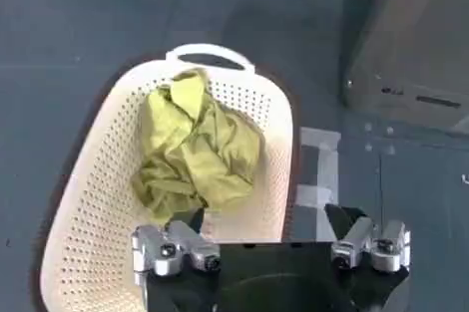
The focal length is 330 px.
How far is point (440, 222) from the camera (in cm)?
60.1
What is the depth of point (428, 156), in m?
0.652
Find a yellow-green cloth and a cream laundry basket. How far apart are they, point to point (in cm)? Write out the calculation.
Yellow-green cloth: pixel (201, 142), depth ~ 52.9 cm
Cream laundry basket: pixel (95, 294), depth ~ 43.7 cm
Gap in the image plane ~ 24.0 cm
Depth gap = 52.9 - 43.7 = 9.2 cm
Straight-line distance = sqrt(gap in the image plane**2 + depth gap**2) = sqrt(24.0**2 + 9.2**2) = 25.7 cm
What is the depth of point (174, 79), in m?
0.492
